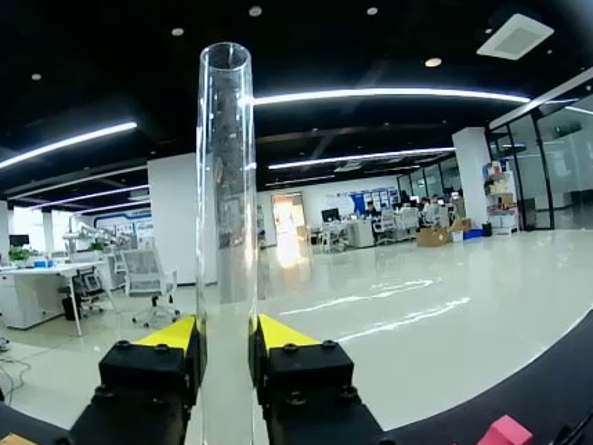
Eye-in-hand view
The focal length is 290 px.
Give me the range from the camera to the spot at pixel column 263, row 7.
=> 7.2 ft or so.
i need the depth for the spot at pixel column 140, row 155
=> That's 15.7 ft.
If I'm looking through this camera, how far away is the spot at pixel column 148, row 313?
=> Roughly 10.1 ft.
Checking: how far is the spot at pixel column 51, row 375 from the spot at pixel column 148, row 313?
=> I'd say 5.6 ft.
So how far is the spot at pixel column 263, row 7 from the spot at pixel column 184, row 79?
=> I'd say 4.5 ft.
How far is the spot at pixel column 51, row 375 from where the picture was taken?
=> 4.5 ft from the camera.
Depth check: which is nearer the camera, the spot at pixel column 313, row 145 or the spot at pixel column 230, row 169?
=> The spot at pixel column 230, row 169, it seems.
